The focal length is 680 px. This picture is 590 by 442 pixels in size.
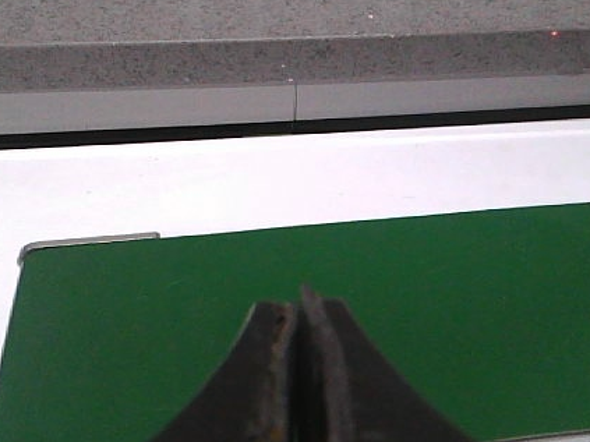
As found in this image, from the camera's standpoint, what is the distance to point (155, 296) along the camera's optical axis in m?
0.38

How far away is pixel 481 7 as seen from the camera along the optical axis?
0.57m

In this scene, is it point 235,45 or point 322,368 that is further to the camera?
point 235,45

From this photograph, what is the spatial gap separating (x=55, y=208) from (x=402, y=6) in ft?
1.08

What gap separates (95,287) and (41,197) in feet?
0.61

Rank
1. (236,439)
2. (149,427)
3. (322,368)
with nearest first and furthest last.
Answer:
(236,439) < (322,368) < (149,427)

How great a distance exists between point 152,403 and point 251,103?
1.045 ft

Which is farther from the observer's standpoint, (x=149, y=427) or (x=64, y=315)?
(x=64, y=315)

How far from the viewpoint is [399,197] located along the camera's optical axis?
543mm

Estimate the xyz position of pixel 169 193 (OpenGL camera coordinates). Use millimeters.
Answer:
(-99, 22, -540)

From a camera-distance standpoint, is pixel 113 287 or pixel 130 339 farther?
pixel 113 287

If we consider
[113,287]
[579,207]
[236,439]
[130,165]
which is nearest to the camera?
[236,439]

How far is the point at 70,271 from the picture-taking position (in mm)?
387

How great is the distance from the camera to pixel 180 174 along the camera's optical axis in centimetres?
55.7

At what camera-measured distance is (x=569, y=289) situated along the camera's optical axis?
383 millimetres

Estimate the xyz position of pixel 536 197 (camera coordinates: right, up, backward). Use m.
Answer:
(0.192, 0.019, -0.545)

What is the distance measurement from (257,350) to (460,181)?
0.48m

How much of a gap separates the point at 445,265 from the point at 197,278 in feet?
0.47

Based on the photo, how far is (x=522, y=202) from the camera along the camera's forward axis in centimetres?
54.0

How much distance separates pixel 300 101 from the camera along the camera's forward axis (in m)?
0.59

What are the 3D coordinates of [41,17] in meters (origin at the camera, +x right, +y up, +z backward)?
(-0.205, 0.164, -0.547)

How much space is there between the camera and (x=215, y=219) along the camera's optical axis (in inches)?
20.45

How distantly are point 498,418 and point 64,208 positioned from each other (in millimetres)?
352
